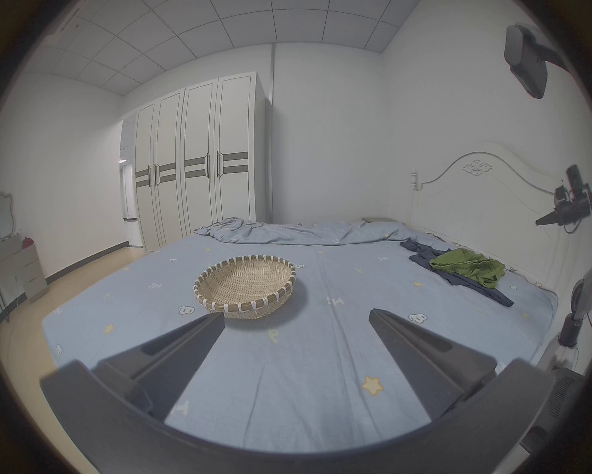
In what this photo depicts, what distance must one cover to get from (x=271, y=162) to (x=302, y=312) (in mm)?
1767

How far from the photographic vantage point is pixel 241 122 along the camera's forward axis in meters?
1.200

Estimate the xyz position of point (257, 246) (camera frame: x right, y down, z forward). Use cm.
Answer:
(-21.7, 5.2, 87.1)

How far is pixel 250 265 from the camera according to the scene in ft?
1.775

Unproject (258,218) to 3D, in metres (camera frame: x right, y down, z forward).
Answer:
(-0.370, -0.183, 1.543)

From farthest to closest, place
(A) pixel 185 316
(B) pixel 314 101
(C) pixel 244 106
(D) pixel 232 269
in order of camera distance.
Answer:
(B) pixel 314 101, (C) pixel 244 106, (D) pixel 232 269, (A) pixel 185 316

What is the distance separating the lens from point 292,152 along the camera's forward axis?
68.42 inches

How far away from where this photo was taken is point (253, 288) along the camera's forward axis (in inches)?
18.88

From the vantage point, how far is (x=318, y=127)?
5.433 feet

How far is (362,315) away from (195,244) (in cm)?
98.9

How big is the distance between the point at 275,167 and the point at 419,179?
1.532 metres

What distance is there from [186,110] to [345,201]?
6.676 feet

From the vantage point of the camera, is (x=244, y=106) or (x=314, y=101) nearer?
(x=244, y=106)

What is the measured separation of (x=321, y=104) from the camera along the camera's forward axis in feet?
5.146

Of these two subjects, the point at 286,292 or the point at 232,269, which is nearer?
the point at 286,292

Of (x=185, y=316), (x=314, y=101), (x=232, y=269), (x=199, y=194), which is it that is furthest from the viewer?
(x=314, y=101)

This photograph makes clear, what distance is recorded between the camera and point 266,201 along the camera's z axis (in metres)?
1.878

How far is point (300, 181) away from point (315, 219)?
484 millimetres

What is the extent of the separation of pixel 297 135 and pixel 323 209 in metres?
0.935

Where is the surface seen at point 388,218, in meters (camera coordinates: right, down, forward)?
(1.130, -0.221, 1.795)

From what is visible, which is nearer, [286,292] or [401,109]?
[286,292]

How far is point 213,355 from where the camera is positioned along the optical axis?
241 millimetres

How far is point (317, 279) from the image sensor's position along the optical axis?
541 mm
